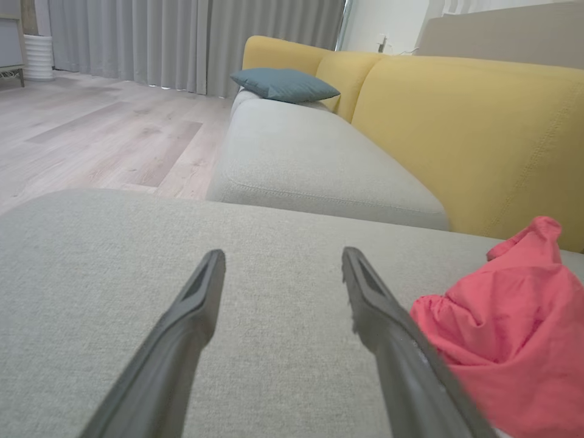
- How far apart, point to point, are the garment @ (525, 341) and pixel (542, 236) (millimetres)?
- approximately 188 mm
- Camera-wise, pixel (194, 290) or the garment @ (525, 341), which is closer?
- pixel (194, 290)
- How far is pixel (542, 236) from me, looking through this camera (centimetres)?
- approximately 32.2 cm
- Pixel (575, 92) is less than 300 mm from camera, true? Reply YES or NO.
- NO
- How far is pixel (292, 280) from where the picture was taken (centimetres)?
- approximately 29.6 cm
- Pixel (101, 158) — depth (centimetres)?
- approximately 136.7 cm
